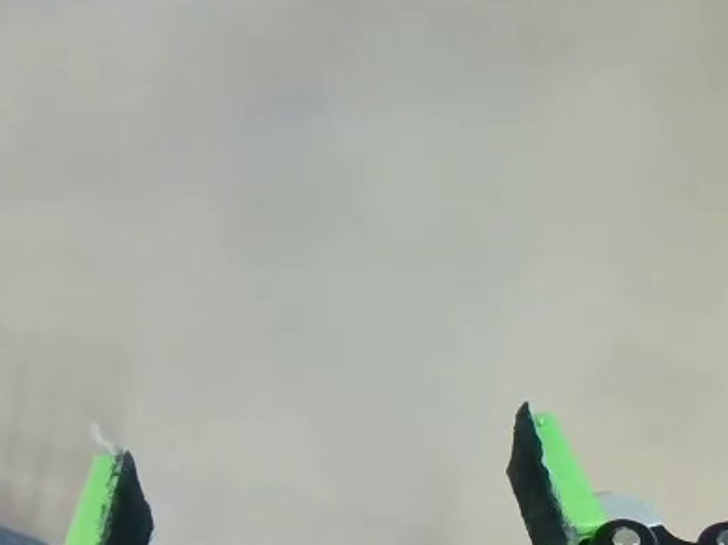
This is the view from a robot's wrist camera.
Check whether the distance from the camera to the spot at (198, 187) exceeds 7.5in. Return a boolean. true
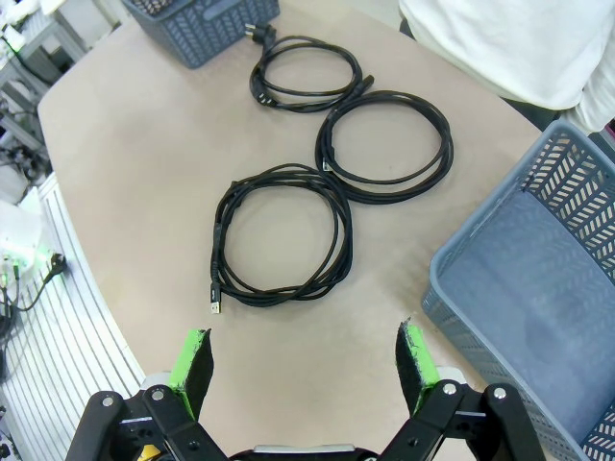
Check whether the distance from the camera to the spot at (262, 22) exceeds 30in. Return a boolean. false
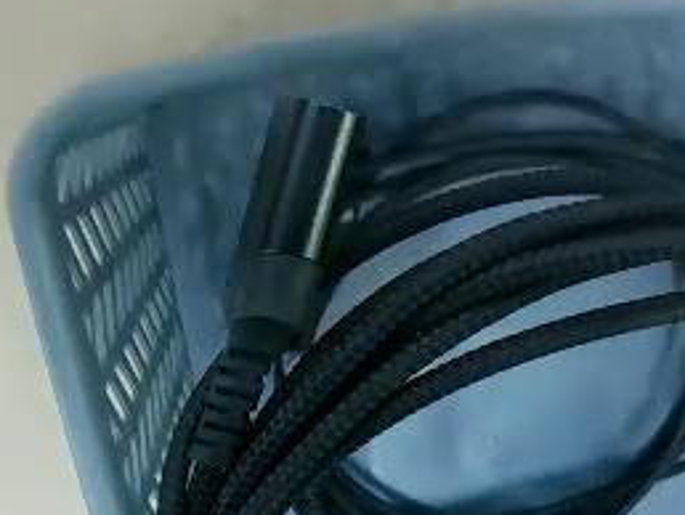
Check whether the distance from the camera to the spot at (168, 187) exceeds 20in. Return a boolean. false
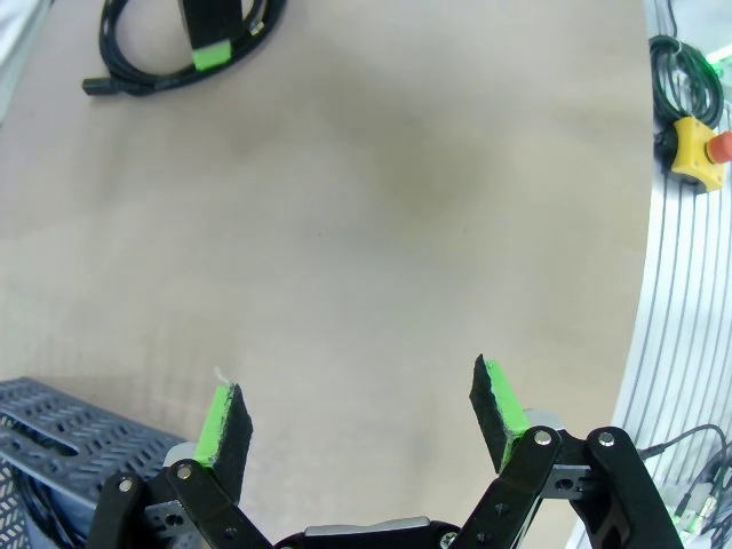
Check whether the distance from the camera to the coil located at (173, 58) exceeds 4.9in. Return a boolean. true
